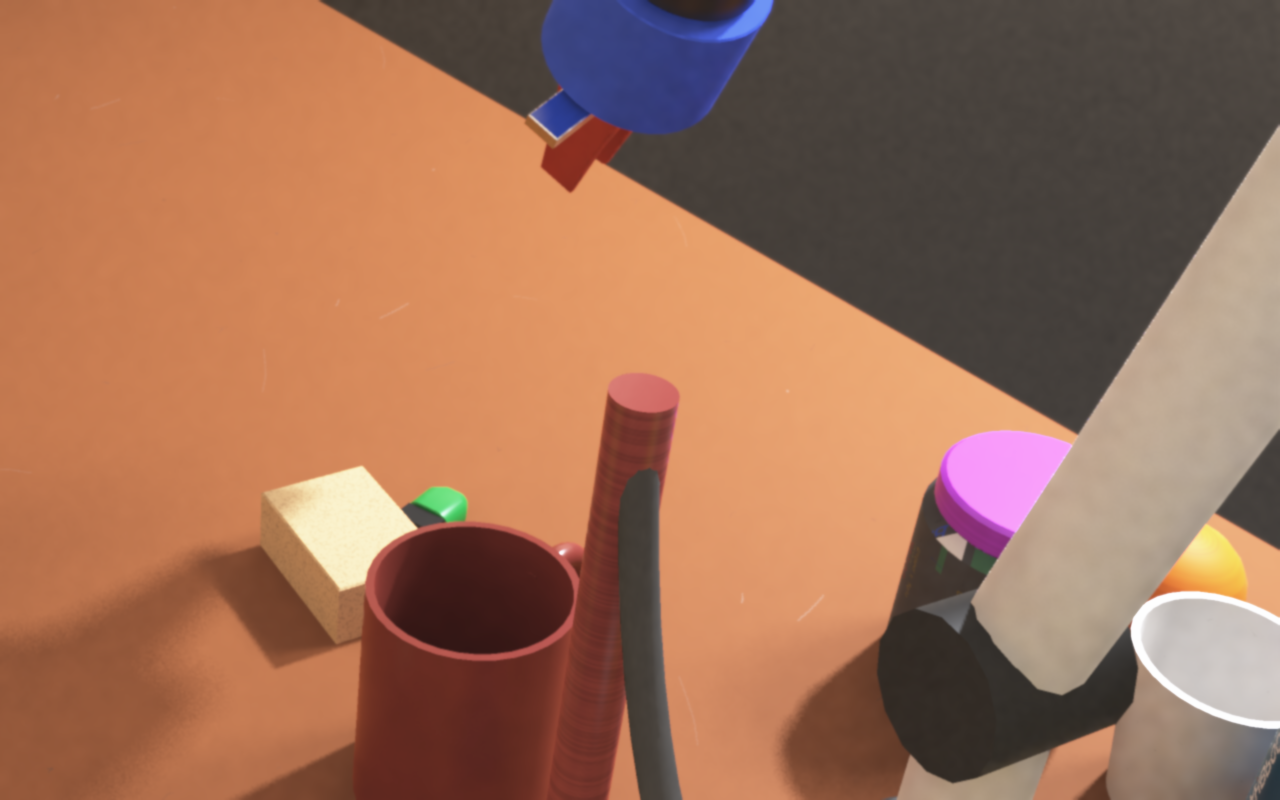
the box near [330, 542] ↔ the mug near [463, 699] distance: 15.6 centimetres
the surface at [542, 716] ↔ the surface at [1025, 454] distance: 23.6 centimetres
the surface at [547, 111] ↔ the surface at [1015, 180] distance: 285.6 centimetres
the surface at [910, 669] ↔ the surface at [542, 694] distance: 12.8 centimetres
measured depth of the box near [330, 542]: 70.2 centimetres
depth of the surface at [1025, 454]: 69.7 centimetres
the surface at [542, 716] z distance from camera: 58.9 centimetres
